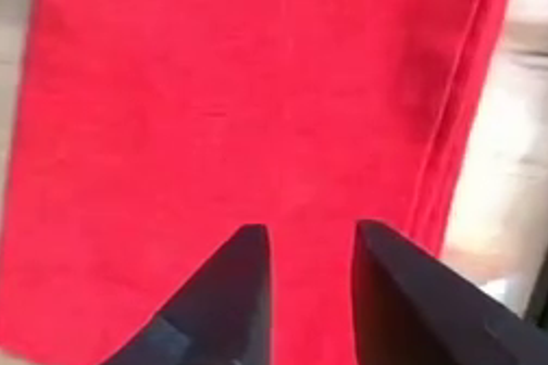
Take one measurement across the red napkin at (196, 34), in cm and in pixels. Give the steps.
Physical span ≈ 11.5 cm
Opposite edges: (34, 11), (482, 75)
Apparent span = √((482 − 34)² + (75 − 11)²) = 453 px
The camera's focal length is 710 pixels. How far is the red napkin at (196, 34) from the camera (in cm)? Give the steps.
Depth = focal length × physical span / apparent span = 710 × 11.5 / 453 = 18.0 cm
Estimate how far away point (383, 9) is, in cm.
17.8
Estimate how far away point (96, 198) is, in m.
0.184
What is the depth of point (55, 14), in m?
0.171
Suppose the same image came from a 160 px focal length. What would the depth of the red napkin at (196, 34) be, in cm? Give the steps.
Depth = focal length × physical span / apparent span = 160 × 11.5 / 453 = 4.1 cm
